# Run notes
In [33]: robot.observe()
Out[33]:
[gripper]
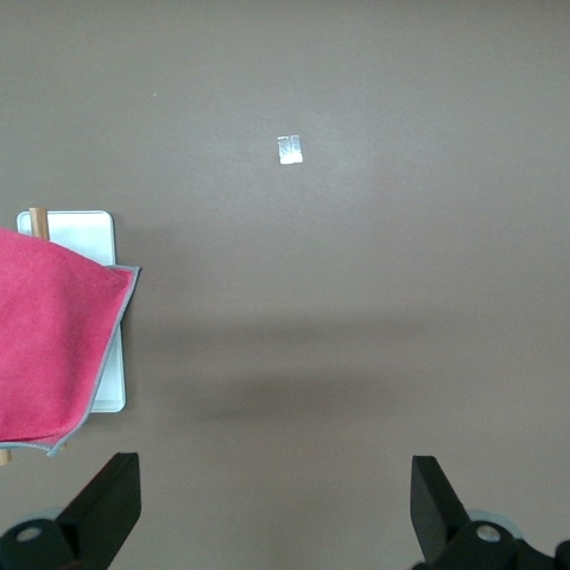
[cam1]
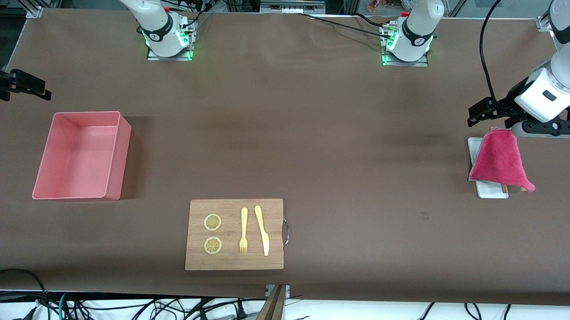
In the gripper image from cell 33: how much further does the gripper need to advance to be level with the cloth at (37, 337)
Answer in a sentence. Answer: The approach depth from the fingertips to the cloth at (37, 337) is about 10.6 inches.
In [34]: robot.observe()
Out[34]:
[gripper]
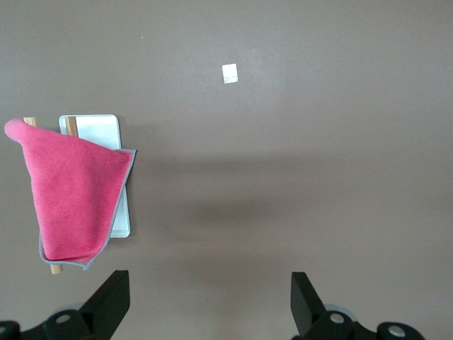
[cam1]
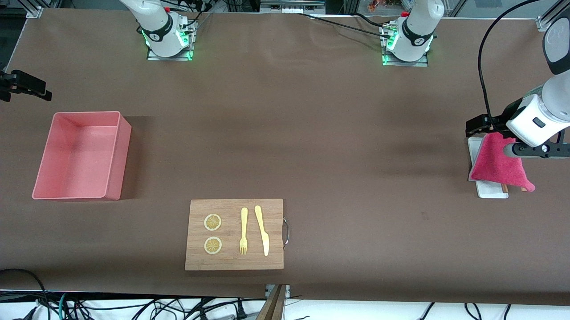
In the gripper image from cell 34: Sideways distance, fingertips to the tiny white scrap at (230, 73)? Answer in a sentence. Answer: Measured sideways from the fingers, the position of the tiny white scrap at (230, 73) is 0.5 inches to the right.
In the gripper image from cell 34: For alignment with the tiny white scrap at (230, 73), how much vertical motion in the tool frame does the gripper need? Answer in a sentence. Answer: From the hand camera's perspective, the tiny white scrap at (230, 73) is offset from the gripper centerline by 8.2 inches up.
